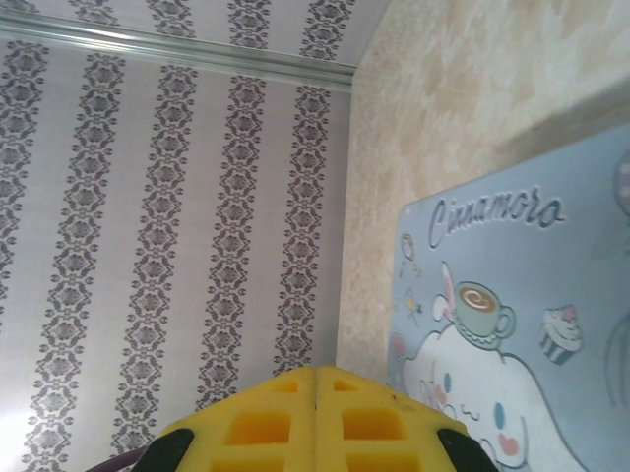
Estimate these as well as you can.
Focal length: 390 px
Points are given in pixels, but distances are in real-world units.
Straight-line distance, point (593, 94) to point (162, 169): 691 mm.
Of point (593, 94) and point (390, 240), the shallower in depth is point (593, 94).
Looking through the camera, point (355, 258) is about 611 mm away.
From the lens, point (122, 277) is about 695 mm away.
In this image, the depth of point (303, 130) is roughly 785 mm.
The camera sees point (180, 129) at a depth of 745 mm.
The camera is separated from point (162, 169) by 730 mm.
